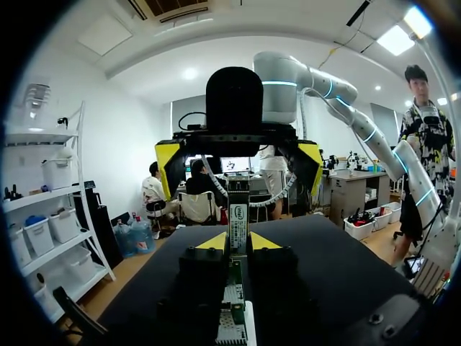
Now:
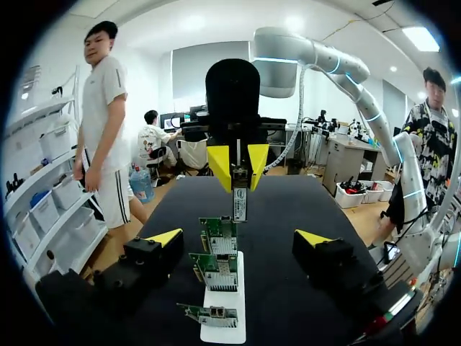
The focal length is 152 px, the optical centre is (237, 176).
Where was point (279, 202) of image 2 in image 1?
[288, 245]
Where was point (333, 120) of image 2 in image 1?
[331, 156]
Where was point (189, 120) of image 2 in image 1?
[189, 173]
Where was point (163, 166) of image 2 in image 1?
[165, 219]
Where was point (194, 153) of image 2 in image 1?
[196, 205]
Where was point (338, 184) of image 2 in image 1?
[346, 219]
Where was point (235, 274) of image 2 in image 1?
[242, 326]
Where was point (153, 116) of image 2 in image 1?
[156, 168]
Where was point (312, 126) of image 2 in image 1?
hidden
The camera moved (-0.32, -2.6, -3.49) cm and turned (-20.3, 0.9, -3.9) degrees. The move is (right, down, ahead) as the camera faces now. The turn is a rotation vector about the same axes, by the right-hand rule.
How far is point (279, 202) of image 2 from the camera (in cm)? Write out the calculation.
Same point in image 1: (288, 245)
Lens distortion: too large to triangulate
Estimated depth: about 52.8 cm
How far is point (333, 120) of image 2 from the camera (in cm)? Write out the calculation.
Same point in image 1: (331, 156)
Lens distortion: too large to triangulate
Estimated depth: about 175.2 cm
